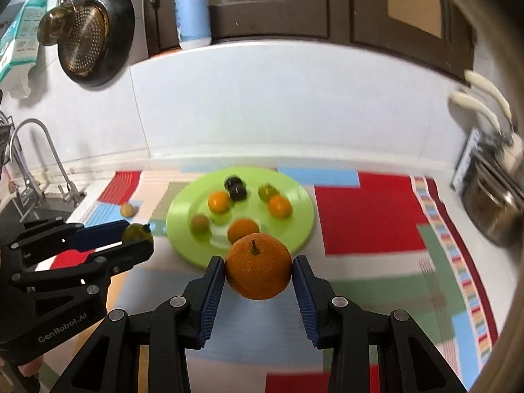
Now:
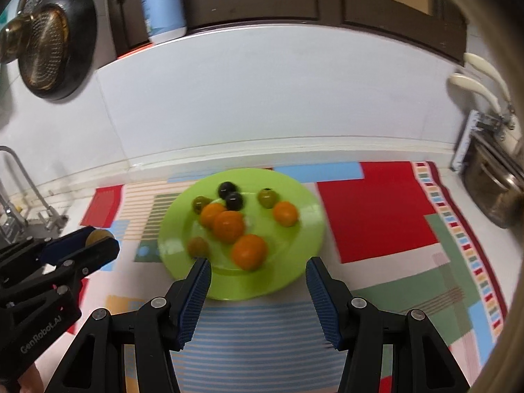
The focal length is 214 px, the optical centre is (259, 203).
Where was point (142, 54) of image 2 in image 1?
[172, 57]
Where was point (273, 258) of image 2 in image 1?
hidden
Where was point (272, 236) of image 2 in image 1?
[265, 225]
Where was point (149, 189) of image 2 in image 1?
[164, 177]
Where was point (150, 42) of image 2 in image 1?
[179, 47]
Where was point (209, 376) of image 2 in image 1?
hidden
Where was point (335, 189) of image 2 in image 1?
[331, 193]
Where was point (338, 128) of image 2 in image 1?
[340, 138]
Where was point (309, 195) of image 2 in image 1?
[305, 194]
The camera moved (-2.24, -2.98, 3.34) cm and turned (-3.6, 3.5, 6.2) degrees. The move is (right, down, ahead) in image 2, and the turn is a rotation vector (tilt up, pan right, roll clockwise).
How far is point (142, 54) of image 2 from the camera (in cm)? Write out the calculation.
Same point in image 1: (172, 57)
Lens distortion: too large to triangulate
Depth: about 22.1 cm
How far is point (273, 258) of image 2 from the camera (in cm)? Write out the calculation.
Same point in image 1: hidden, so can't triangulate
Depth: about 24.4 cm
